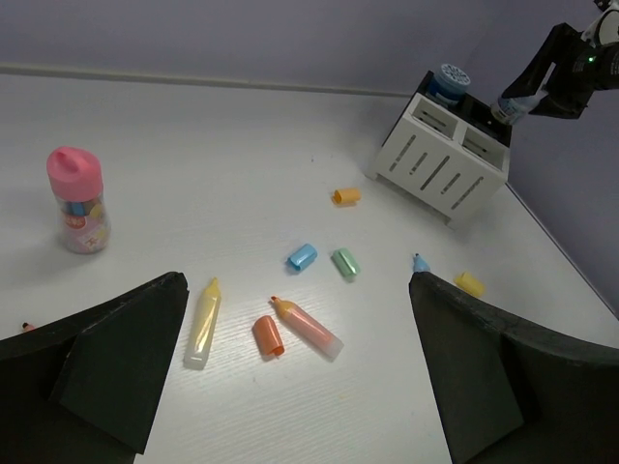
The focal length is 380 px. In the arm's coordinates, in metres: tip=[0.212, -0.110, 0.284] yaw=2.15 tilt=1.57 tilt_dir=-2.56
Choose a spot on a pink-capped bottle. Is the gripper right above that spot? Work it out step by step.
Pink-capped bottle: at (73, 169)
Where the gripper would land: (209, 430)
Gap right in the image ≈ -0.158 m
Gap up in the image ≈ 0.164 m
Image right, in the arm's axes = (cos(yaw), sin(yaw)) = (cos(2.15), sin(2.15)) = (-0.547, 0.837)
Image up, in the arm's axes = (-sin(yaw), cos(yaw)) = (-0.837, -0.547)
Move = gap right × image right + gap up × image up = -0.158 × (-0.547, 0.837) + 0.164 × (-0.837, -0.547) = (-0.051, -0.222) m
New position = tip + move = (0.212, -0.110) + (-0.051, -0.222) = (0.161, -0.332) m
Length of the move = √((-0.051)² + (-0.222)²) = 0.228 m
Lined up (within 0.02 m)? 0.228 ≥ 0.02, so no
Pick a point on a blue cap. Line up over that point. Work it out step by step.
Blue cap: at (304, 256)
Where the gripper would land: (209, 430)
Gap right in the image ≈ 0.085 m
Gap up in the image ≈ 0.211 m
Image right, in the arm's axes = (cos(yaw), sin(yaw)) = (cos(2.15), sin(2.15)) = (-0.547, 0.837)
Image up, in the arm's axes = (-sin(yaw), cos(yaw)) = (-0.837, -0.547)
Move = gap right × image right + gap up × image up = 0.085 × (-0.547, 0.837) + 0.211 × (-0.837, -0.547) = (-0.223, -0.044) m
New position = tip + move = (0.212, -0.110) + (-0.223, -0.044) = (-0.011, -0.154) m
Length of the move = √((-0.223)² + (-0.044)²) = 0.227 m
Lined up to begin with (within 0.02 m)? 0.227 ≥ 0.02, so no
